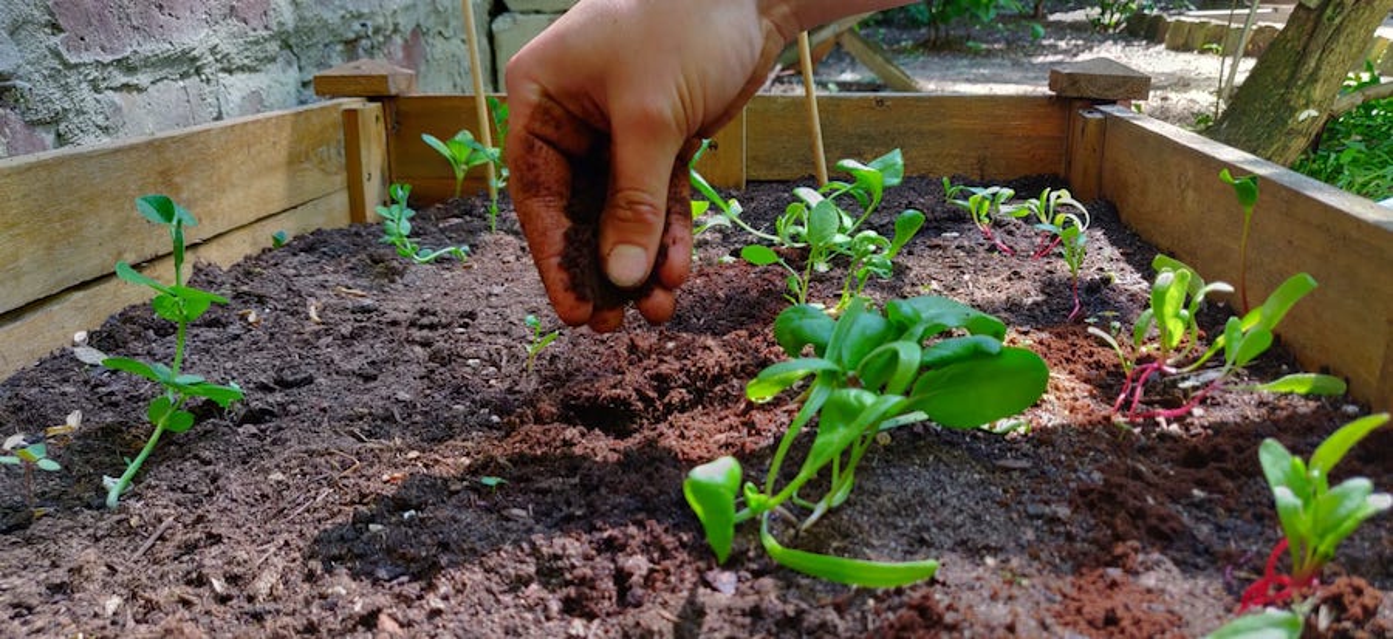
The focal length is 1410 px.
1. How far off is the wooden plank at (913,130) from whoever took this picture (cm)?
approx. 157 centimeters
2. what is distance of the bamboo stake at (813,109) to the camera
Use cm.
approx. 140 centimeters
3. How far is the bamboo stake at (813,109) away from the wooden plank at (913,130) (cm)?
approx. 21 centimeters
